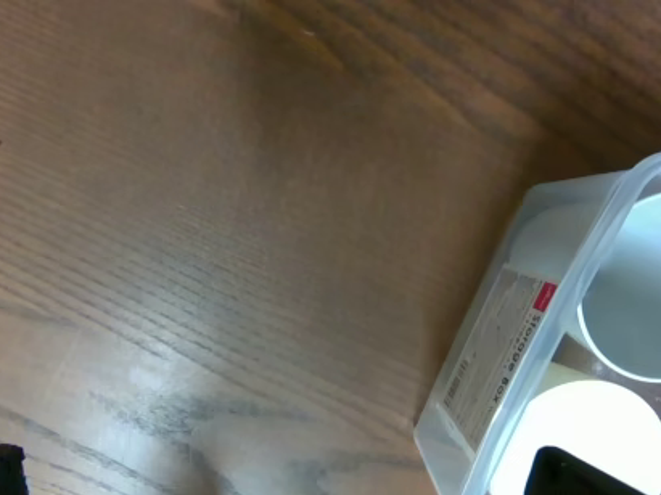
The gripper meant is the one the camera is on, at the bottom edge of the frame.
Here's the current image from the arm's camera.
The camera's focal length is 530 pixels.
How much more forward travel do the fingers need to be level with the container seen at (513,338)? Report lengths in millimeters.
Around 130 millimeters to go.
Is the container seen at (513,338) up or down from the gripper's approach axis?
Go down.
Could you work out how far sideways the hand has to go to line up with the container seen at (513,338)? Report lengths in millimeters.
I'd say 110 millimeters right.
